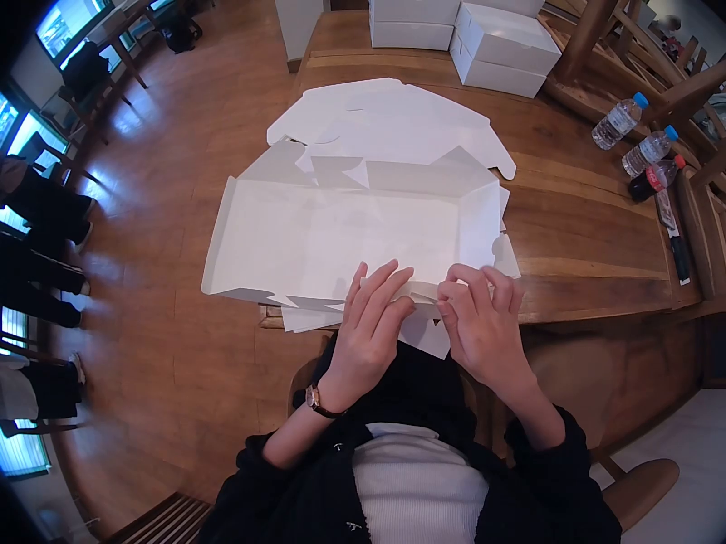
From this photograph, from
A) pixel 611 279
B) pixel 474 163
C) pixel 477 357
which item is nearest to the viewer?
pixel 477 357

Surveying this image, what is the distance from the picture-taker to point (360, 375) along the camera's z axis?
26.2 centimetres

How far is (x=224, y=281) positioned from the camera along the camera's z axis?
31.6 centimetres

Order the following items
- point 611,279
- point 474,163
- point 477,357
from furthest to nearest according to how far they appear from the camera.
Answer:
1. point 611,279
2. point 474,163
3. point 477,357

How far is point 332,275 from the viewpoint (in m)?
0.332

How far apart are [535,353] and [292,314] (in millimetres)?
726

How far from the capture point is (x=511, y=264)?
0.336m

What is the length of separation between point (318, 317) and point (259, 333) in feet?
2.776

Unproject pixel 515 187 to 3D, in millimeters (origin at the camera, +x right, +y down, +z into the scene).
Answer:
(229, -131, 366)

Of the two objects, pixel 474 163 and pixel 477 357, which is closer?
pixel 477 357

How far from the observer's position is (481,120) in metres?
0.390

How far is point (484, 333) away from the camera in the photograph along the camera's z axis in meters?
0.242

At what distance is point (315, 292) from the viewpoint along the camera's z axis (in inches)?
12.82

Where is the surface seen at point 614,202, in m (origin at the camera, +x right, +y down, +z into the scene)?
(0.480, -0.139, 0.362)

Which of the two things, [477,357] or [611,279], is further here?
[611,279]

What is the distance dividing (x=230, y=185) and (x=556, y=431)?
1.785ft

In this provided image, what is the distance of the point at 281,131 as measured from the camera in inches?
15.32

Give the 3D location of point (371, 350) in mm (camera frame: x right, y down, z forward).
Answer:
(7, 71, 247)

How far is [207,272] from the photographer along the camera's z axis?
30.9cm

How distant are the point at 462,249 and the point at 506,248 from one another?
2.78 inches

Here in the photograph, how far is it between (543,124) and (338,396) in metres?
0.573

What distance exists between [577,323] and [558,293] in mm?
629
